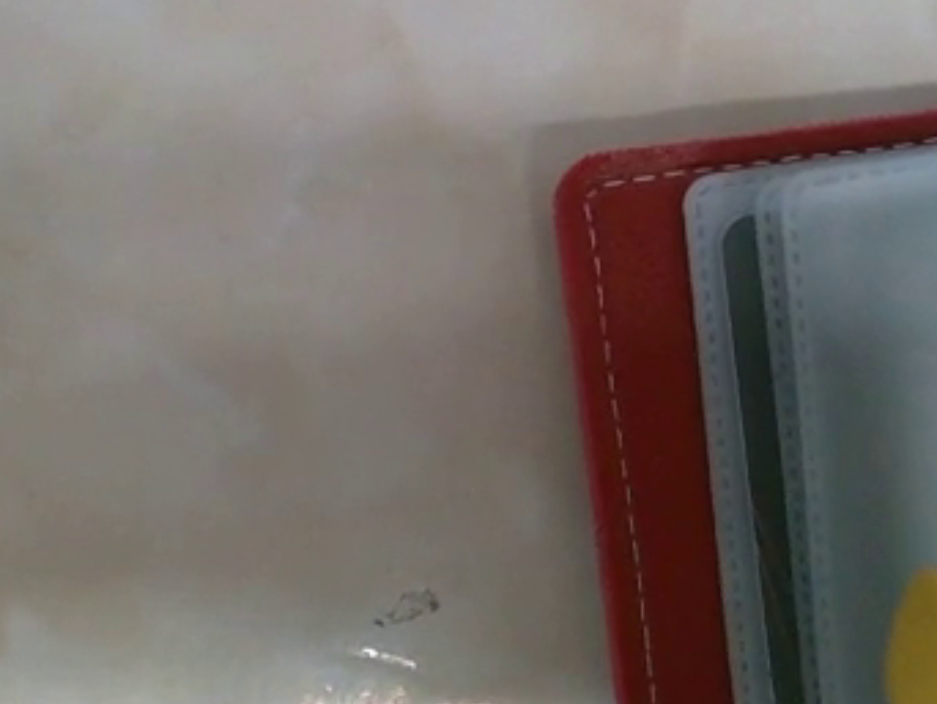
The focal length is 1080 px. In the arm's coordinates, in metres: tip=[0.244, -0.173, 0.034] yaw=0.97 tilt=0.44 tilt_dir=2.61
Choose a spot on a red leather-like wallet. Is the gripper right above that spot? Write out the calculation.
Red leather-like wallet: at (617, 206)
Where the gripper would land: (362, 532)
Gap right in the picture ~ 0.027 m
Gap up in the picture ~ 0.035 m
Picture right, in the arm's axes = (cos(yaw), sin(yaw)) = (cos(0.97), sin(0.97)) = (0.565, 0.825)
Picture up, in the arm's axes = (-sin(yaw), cos(yaw)) = (-0.825, 0.565)
Move = gap right * picture right + gap up * picture up = 0.027 * (0.565, 0.825) + 0.035 * (-0.825, 0.565) = (-0.014, 0.042) m
Target = tip + move = (0.244, -0.173) + (-0.014, 0.042) = (0.230, -0.131) m
Length of the move = sqrt((-0.014)**2 + 0.042**2) = 0.044 m
Lined up (within 0.02 m)? 0.044 >= 0.02, so no
